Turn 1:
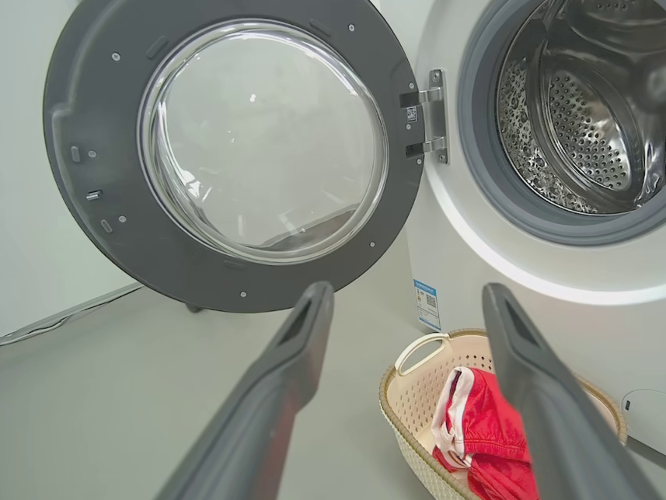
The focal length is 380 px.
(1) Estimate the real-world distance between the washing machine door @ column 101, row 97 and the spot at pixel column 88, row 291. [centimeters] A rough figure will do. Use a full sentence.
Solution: A straight line from the washing machine door @ column 101, row 97 to the spot at pixel column 88, row 291 would be 78 cm long.
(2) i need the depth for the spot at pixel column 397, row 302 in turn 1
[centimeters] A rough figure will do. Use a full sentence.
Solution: The z-distance from the camera to the spot at pixel column 397, row 302 in turn 1 is 93 cm.
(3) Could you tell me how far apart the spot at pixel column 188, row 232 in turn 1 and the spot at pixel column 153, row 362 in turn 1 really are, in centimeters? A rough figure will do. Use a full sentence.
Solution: A straight line from the spot at pixel column 188, row 232 in turn 1 to the spot at pixel column 153, row 362 in turn 1 would be 56 cm long.
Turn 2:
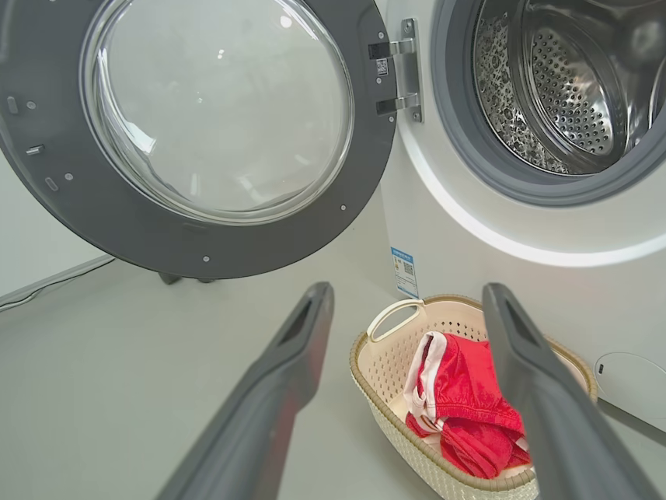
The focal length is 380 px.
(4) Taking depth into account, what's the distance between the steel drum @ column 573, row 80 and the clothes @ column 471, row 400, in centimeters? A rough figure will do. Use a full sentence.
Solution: The actual distance between the steel drum @ column 573, row 80 and the clothes @ column 471, row 400 is close to 57 cm.
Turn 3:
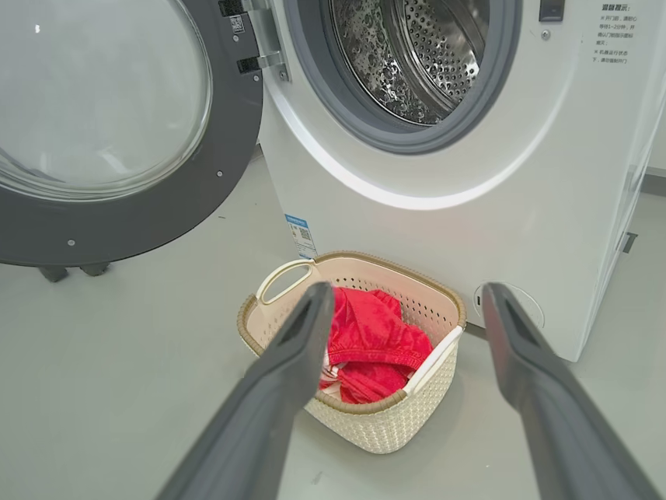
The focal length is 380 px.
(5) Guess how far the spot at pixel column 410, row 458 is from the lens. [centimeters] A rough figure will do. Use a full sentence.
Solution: The spot at pixel column 410, row 458 sits 46 cm from the camera.
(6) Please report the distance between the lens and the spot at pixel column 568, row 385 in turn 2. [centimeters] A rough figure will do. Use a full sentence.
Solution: Along the camera's viewing axis, the spot at pixel column 568, row 385 in turn 2 is 7 cm out.
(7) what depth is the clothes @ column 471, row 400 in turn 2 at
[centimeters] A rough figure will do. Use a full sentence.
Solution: Looking through the camera, the clothes @ column 471, row 400 in turn 2 is about 45 cm away.
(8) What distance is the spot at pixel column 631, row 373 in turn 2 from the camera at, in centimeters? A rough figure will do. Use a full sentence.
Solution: The spot at pixel column 631, row 373 in turn 2 sits 42 cm from the camera.
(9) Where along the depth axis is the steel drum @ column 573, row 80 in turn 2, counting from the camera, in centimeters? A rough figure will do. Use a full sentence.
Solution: The distance from the camera to the steel drum @ column 573, row 80 in turn 2 comes out to 62 cm.
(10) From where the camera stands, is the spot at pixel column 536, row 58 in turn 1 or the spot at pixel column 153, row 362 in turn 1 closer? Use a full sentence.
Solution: Out of the spot at pixel column 536, row 58 in turn 1 and the spot at pixel column 153, row 362 in turn 1, closest to the camera is the spot at pixel column 536, row 58 in turn 1.
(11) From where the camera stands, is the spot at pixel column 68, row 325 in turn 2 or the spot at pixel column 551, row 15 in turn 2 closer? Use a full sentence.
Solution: Of the spot at pixel column 68, row 325 in turn 2 and the spot at pixel column 551, row 15 in turn 2, the shallower in depth is the spot at pixel column 551, row 15 in turn 2.
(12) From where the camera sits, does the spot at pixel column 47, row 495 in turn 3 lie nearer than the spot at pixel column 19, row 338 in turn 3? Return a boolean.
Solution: True
